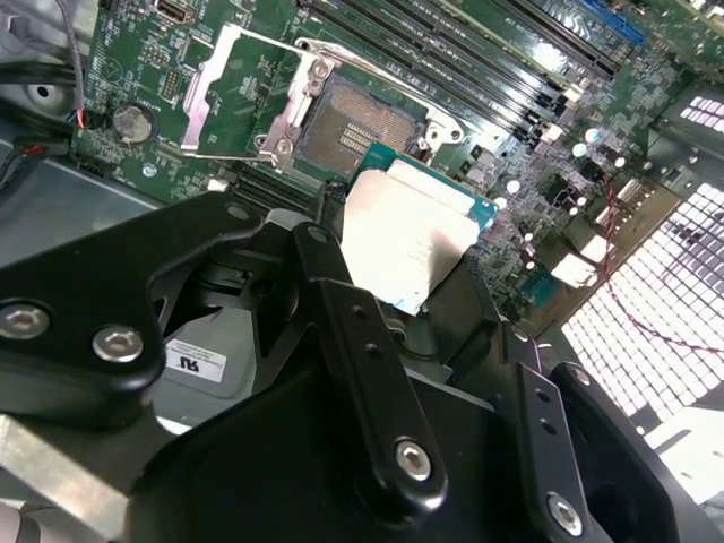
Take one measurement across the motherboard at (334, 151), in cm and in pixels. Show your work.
Real size ~ 33.1 cm
Endpoints: (75, 151), (646, 151)
Size in pixels = 646 - 75 = 571 px
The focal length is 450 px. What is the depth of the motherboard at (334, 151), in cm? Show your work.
Depth = focal length * real size / size in pixels = 450 * 33.1 / 571 = 26.1 cm
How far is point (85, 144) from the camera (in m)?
0.25
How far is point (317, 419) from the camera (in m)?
0.07
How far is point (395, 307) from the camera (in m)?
0.17
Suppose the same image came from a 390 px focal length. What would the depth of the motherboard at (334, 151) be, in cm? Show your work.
Depth = focal length * real size / size in pixels = 390 * 33.1 / 571 = 22.6 cm
